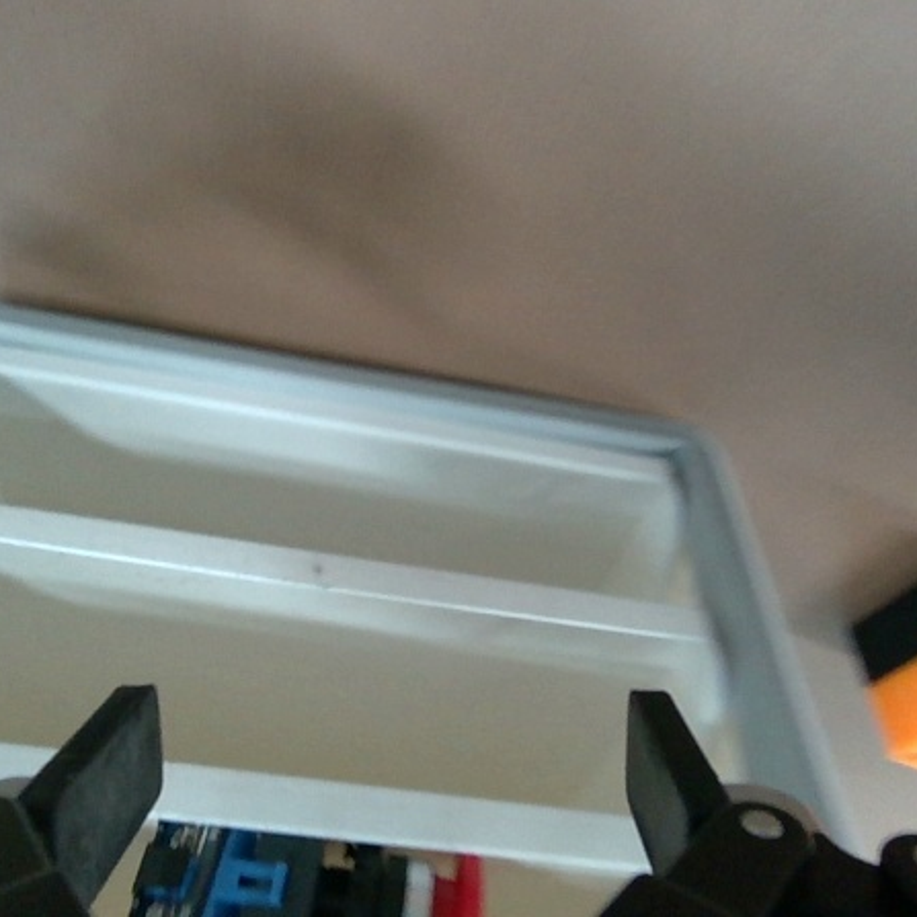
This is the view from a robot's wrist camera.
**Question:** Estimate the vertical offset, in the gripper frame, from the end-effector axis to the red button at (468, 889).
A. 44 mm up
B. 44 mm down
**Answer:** B.

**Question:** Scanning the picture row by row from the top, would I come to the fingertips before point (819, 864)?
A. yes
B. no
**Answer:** A.

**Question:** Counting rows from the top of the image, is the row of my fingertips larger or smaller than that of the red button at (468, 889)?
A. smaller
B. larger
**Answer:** A.

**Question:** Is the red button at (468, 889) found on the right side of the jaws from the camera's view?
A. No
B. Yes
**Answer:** B.

